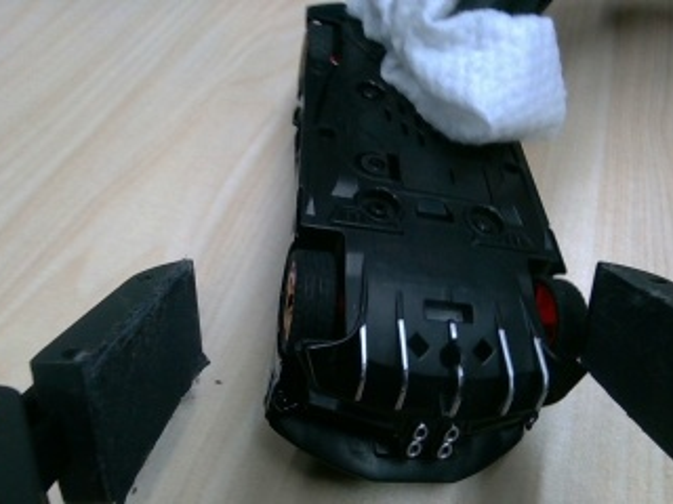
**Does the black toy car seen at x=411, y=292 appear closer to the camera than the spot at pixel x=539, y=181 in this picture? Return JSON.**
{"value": true}

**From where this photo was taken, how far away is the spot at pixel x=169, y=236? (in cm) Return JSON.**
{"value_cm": 15.1}

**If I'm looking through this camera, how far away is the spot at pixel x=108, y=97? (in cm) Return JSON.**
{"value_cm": 18.7}

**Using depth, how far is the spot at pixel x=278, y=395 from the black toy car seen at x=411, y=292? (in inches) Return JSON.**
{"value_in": 1.2}

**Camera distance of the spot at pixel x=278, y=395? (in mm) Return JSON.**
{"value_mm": 86}

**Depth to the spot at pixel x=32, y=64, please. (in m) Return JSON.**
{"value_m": 0.200}

